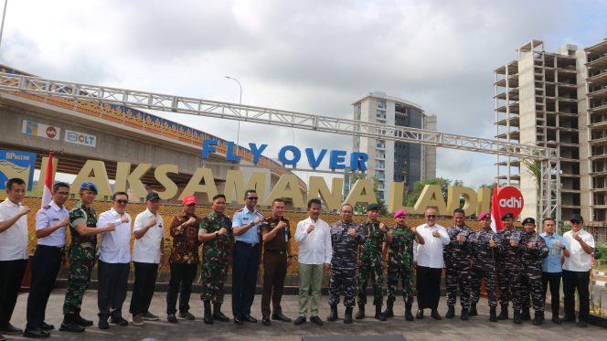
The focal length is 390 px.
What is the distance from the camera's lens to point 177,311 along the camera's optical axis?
5562 mm

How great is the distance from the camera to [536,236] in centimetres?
588

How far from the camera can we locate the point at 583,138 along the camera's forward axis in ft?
152

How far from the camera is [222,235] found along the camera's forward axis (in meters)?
5.09

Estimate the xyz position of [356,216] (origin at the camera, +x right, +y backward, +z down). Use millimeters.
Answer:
(1186, -8805, 1032)

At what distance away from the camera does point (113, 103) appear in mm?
13062

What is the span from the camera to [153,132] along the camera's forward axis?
17875 millimetres

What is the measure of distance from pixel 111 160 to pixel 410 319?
15.8 m

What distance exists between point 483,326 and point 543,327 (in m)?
0.91

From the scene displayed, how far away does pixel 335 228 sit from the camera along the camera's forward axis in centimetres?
560

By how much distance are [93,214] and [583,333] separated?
21.7 ft

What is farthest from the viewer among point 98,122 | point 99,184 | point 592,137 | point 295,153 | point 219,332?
point 592,137

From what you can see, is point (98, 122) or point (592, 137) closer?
point (98, 122)

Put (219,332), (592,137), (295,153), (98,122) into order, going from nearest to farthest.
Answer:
(219,332), (295,153), (98,122), (592,137)

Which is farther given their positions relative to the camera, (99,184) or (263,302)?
(99,184)

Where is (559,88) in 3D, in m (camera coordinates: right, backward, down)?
(32.13, -48.88, -10.31)

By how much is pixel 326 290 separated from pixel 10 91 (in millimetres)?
13005

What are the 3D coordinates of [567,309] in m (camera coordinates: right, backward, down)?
(4.00, -5.91, 2.11)

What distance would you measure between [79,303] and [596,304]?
8975mm

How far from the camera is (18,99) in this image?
13.7 m

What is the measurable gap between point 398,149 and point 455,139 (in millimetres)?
65407

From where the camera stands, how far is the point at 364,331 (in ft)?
16.1

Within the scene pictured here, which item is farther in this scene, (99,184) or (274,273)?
(99,184)
